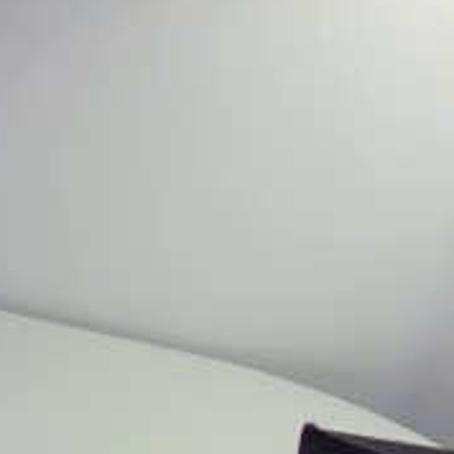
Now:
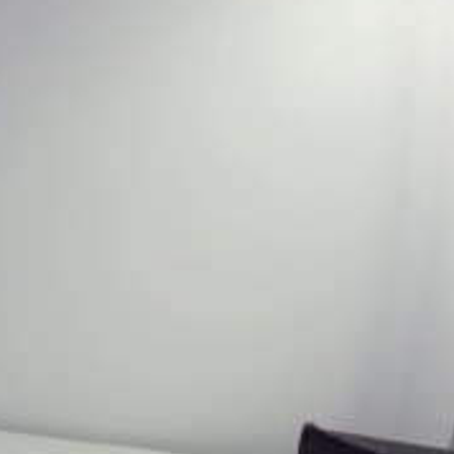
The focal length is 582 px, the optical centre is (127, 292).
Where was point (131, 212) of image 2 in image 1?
[231, 121]
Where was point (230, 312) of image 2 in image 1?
[322, 234]
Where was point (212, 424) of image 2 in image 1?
[289, 345]
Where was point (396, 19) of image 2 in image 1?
out of view
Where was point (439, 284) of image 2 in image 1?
out of view
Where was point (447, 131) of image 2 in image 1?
out of view
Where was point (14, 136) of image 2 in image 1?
[114, 31]
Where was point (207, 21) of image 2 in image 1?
out of view
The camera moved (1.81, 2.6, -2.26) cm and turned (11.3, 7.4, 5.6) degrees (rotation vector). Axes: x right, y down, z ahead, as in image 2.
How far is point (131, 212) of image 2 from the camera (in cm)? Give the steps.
Same point in image 1: (231, 121)
Lens distortion: too large to triangulate
Estimated depth ≈ 79.7 cm
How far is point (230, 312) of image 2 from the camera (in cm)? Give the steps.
Same point in image 1: (322, 234)
Lens distortion: too large to triangulate
Estimated depth ≈ 83.1 cm
